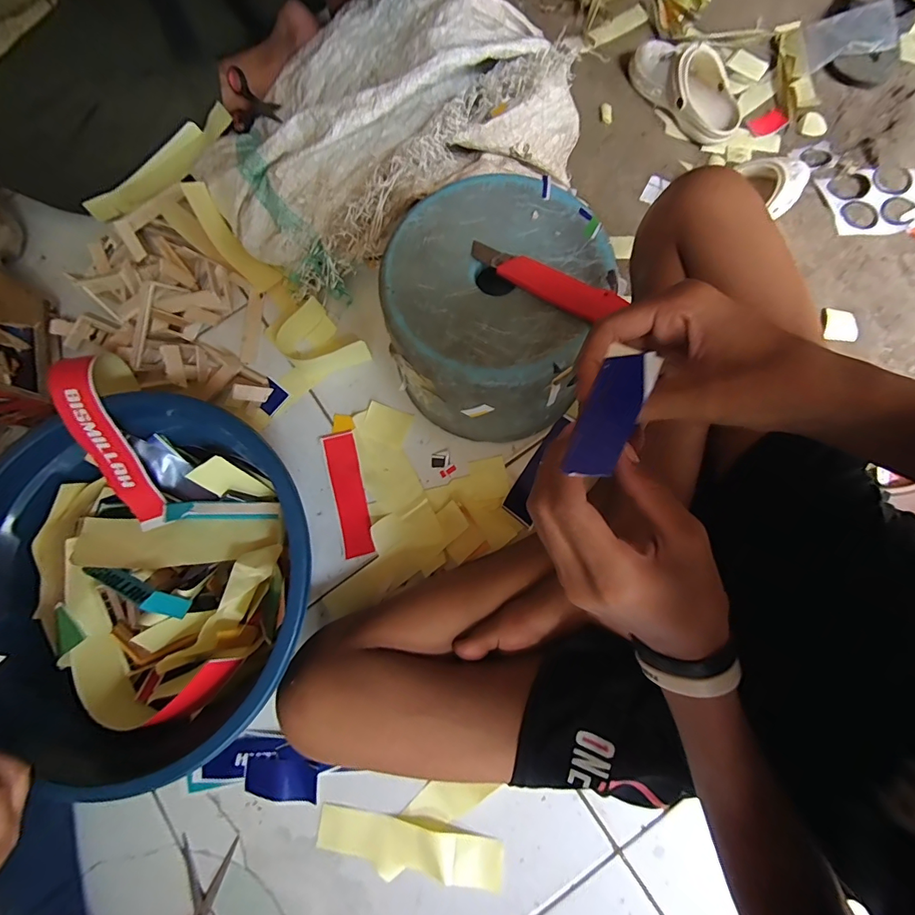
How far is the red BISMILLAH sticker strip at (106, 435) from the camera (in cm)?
47.5
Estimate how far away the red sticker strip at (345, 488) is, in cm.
54.4
